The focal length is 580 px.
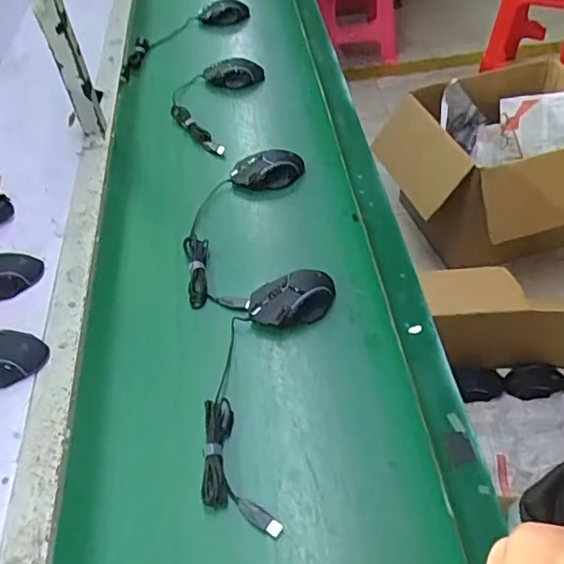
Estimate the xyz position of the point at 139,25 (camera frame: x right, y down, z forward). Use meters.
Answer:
(-0.416, -0.747, 1.696)

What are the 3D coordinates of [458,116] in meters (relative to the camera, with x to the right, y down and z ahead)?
(0.502, -0.470, 1.653)

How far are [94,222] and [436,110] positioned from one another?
1037mm

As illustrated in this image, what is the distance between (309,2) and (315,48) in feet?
0.562

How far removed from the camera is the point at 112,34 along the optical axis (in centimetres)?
123.1

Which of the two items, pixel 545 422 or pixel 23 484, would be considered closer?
pixel 23 484

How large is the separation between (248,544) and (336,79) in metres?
0.787

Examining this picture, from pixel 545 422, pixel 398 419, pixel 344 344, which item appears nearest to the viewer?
pixel 398 419

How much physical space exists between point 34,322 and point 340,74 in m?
0.665

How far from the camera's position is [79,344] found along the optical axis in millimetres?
749

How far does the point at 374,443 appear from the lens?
63.0 centimetres

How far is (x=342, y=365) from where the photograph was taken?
696 millimetres

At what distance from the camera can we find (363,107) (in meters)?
1.931

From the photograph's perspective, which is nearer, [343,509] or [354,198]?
[343,509]

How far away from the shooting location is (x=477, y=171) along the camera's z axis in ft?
4.439

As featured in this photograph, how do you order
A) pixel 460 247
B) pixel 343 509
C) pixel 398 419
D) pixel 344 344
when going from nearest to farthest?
pixel 343 509 → pixel 398 419 → pixel 344 344 → pixel 460 247

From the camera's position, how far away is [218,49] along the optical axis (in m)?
1.303

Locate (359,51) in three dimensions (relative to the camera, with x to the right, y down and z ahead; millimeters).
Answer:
(321, -960, 2421)

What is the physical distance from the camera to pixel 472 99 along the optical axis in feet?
5.275

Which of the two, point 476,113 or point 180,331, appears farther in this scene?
point 476,113

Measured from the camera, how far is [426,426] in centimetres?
63.1

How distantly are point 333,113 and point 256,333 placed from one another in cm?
47.3

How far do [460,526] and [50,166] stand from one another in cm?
82.0
